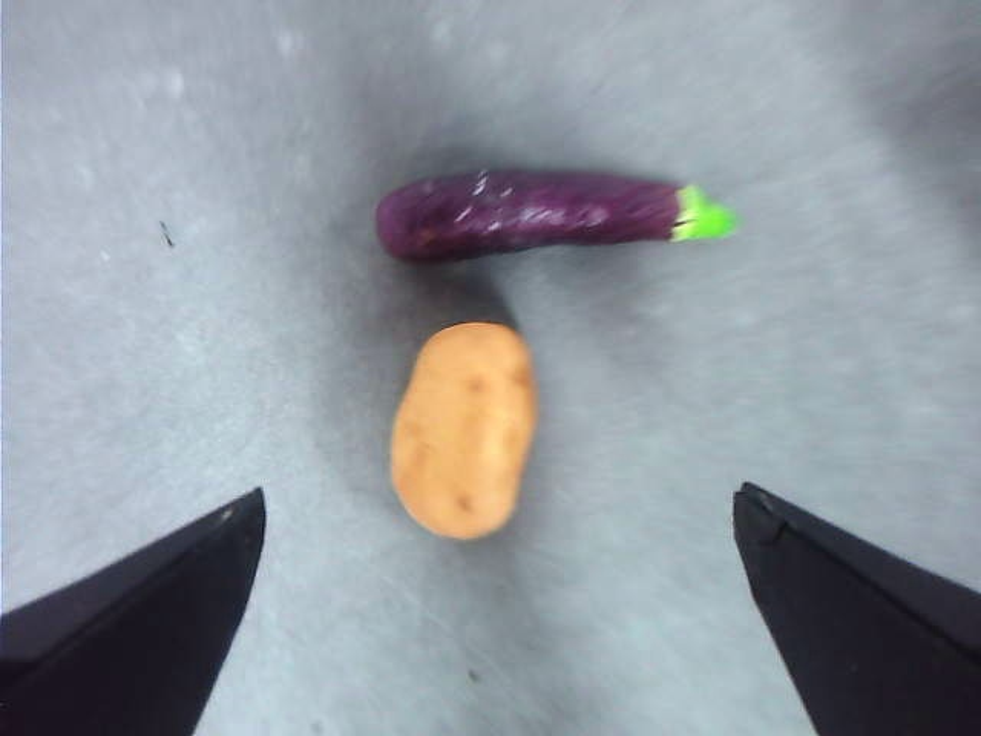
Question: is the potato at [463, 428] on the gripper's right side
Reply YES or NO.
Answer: NO

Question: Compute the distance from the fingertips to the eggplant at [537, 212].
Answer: ~8 inches

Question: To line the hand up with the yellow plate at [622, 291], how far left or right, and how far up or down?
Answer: no yellow plate visible

